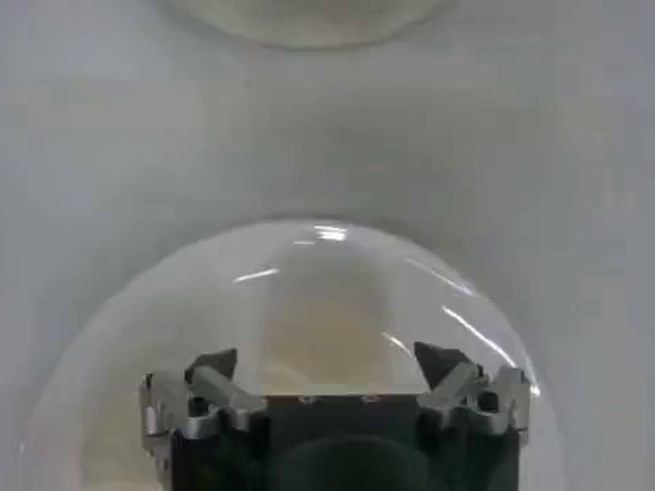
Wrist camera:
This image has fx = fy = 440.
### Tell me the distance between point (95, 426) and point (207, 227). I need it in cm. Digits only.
13.0

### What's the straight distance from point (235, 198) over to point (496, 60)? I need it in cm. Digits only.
21.0

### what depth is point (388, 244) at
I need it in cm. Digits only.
26.6

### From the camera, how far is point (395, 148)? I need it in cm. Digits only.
29.6

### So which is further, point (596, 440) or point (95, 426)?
point (596, 440)

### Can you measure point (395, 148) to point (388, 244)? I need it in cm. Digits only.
7.2

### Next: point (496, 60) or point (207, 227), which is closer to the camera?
point (207, 227)

